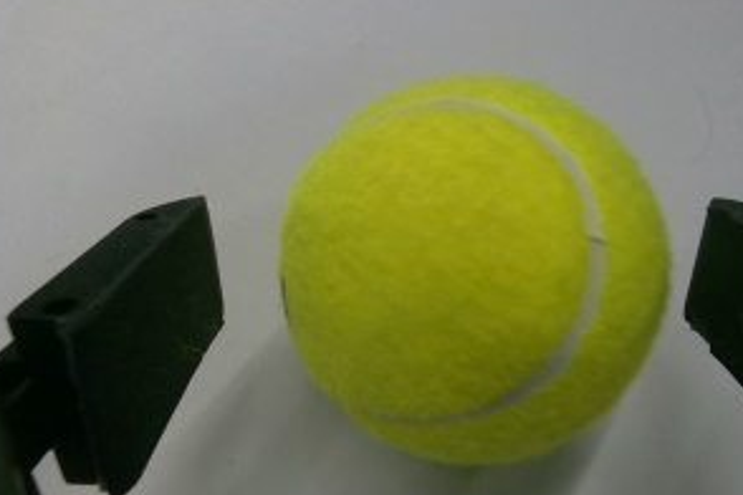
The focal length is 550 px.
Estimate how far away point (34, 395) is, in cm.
6.2
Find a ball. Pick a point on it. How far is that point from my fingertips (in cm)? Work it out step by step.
Where the fingertips would meet: pixel (443, 249), depth ≈ 10.8 cm
Ball: pixel (473, 266), depth ≈ 6.8 cm
Ahead = object depth - fingertip depth = 6.8 - 10.8 = -4.0 cm
Right of the fingertips ≈ 0.2 cm
Down from the fingertips ≈ 0.4 cm
Distance = sqrt(ahead^2 + right^2 + down^2) = sqrt((-4.0)^2 + 0.2^2 + 0.4^2) = 4.0 cm
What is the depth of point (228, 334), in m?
0.125
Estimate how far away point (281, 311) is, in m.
0.129
